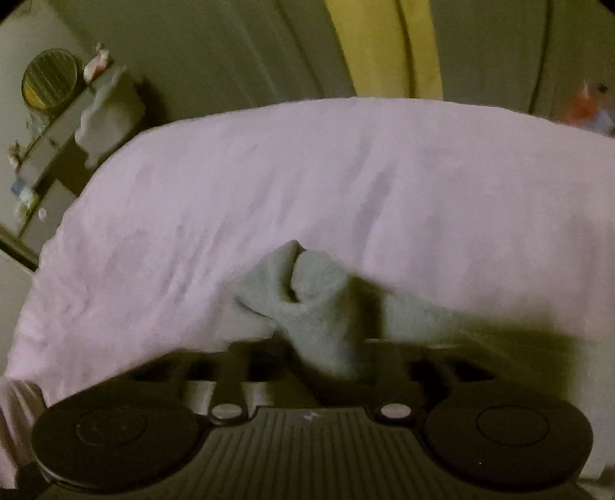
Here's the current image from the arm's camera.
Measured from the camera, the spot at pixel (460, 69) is 68.8 cm away.
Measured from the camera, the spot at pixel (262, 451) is 4.7 cm away.
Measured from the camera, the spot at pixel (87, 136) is 97.3 cm away.
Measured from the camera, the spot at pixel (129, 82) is 112.0 cm away.
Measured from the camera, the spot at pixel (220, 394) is 6.4 cm away.
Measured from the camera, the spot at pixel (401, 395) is 6.2 cm away.
